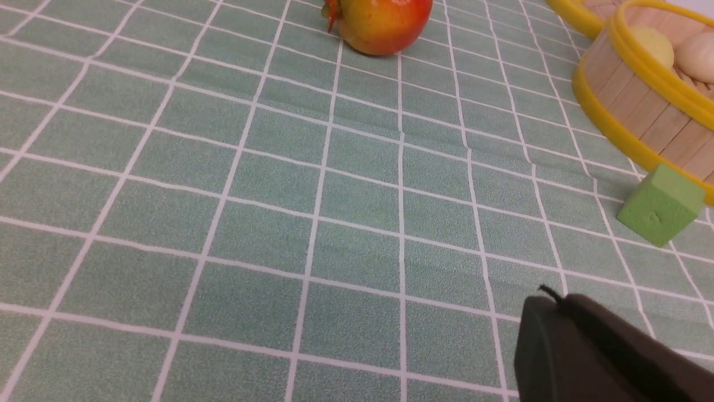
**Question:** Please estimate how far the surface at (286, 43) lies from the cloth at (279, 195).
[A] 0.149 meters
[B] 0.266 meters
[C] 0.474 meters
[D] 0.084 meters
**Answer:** A

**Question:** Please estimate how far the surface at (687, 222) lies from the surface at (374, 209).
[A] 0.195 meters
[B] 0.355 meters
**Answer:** A

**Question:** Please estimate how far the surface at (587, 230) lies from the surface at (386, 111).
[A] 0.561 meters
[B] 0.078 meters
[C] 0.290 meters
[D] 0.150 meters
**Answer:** D

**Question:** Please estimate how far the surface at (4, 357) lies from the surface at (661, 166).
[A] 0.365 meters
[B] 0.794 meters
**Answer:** A

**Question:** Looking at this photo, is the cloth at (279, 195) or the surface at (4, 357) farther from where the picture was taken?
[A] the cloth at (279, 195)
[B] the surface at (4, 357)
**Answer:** A

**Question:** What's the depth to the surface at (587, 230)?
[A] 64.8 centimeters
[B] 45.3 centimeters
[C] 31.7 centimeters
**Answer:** C

